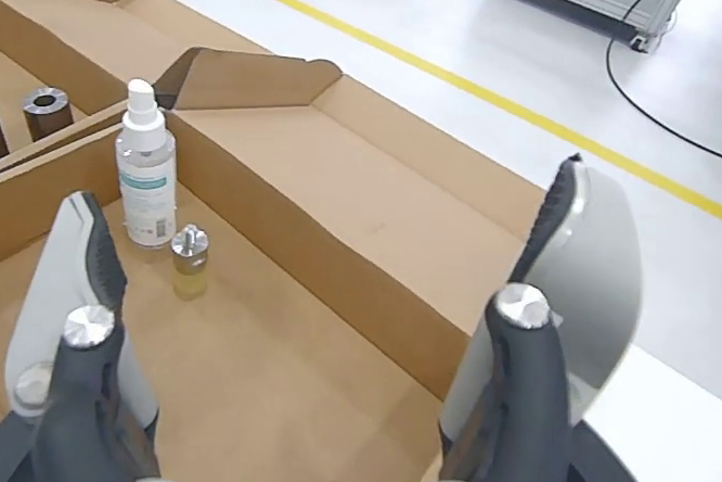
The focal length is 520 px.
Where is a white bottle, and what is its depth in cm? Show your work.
Pixel: (143, 143)
Endpoints: (117, 163), (175, 163)
Size in the image = 175 - 117 = 58 px
Physical size: about 3.8 cm
Depth = focal length * physical size / size in the image = 520 * 3.8 / 58 = 34.1 cm
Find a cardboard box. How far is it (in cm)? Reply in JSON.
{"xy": [360, 236], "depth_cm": 37.3}
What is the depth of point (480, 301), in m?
0.36
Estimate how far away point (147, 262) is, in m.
0.40
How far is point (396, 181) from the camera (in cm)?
49.2
